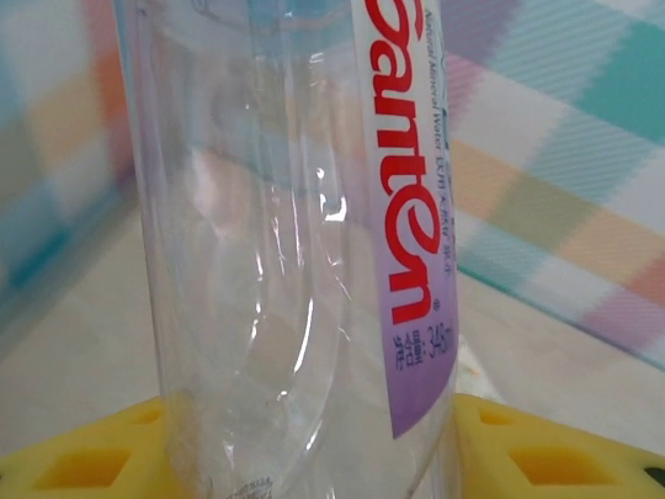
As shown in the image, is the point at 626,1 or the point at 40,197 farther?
the point at 40,197

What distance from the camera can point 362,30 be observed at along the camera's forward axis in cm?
6.1

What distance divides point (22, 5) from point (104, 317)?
294mm

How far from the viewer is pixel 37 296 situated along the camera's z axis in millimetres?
506

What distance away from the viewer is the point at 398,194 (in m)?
0.062

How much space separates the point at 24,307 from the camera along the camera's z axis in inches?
19.56

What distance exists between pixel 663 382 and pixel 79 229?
748 mm

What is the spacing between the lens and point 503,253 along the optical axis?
613mm

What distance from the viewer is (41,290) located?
1.680ft

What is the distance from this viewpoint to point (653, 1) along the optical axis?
376 millimetres

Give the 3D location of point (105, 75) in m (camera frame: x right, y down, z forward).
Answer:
(-0.244, -0.186, 0.503)

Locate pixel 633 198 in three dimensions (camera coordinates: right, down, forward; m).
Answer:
(0.305, -0.051, 0.496)

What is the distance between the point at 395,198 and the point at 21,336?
1.710 feet

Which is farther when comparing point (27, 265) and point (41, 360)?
point (27, 265)

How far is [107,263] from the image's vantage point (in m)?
0.531

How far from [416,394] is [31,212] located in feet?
1.792

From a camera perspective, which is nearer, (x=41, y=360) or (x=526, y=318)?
(x=41, y=360)
